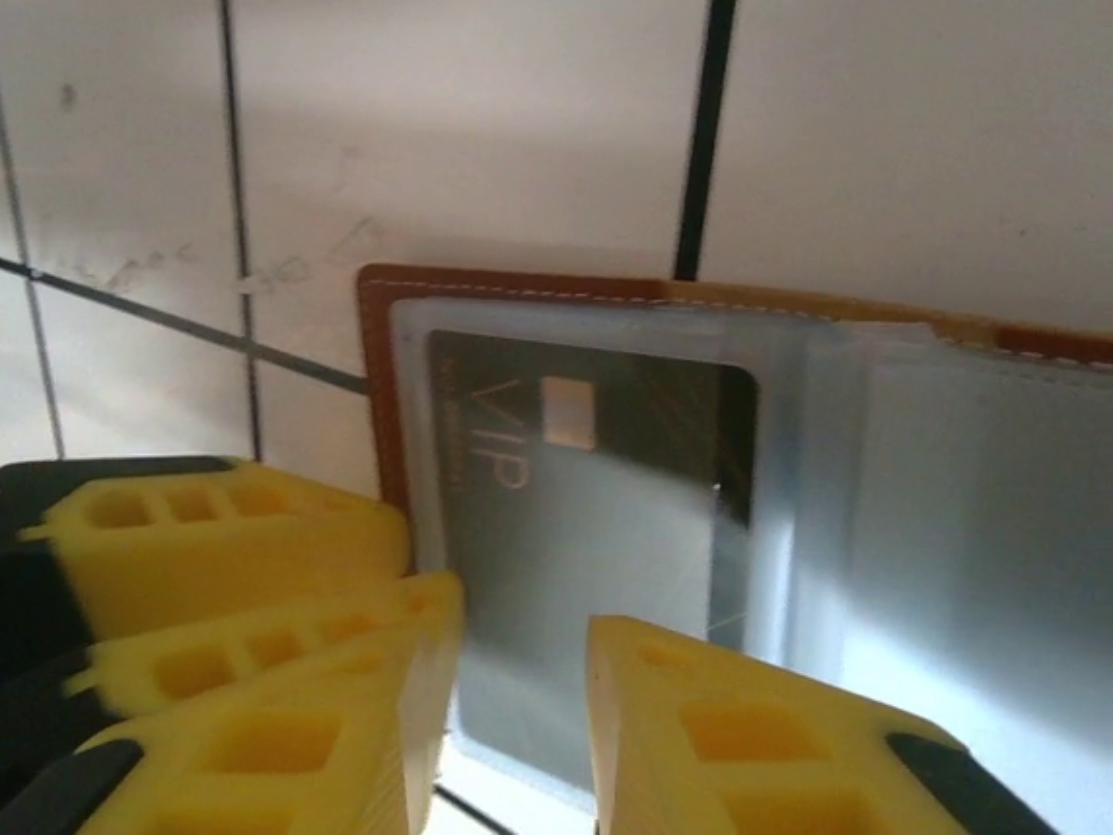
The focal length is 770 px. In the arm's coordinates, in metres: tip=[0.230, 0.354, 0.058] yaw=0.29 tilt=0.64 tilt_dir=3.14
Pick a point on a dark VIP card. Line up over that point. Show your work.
Dark VIP card: at (596, 470)
Where the gripper would land: (621, 554)
Gap right in the picture ≈ -0.005 m
Gap up in the picture ≈ 0.013 m
Picture right, in the arm's axes = (cos(yaw), sin(yaw)) = (cos(0.29), sin(0.29)) = (0.958, 0.286)
Picture up, in the arm's axes = (-sin(yaw), cos(yaw)) = (-0.286, 0.958)
Move = gap right · picture right + gap up · picture up = -0.005 · (0.958, 0.286) + 0.013 · (-0.286, 0.958) = (-0.009, 0.011) m
Goal = tip + move = (0.230, 0.354) + (-0.009, 0.011) = (0.221, 0.365) m
Length of the move = √((-0.009)² + 0.011²) = 0.014 m
Already lined up (within 0.02 m)? 0.014 < 0.02, so yes
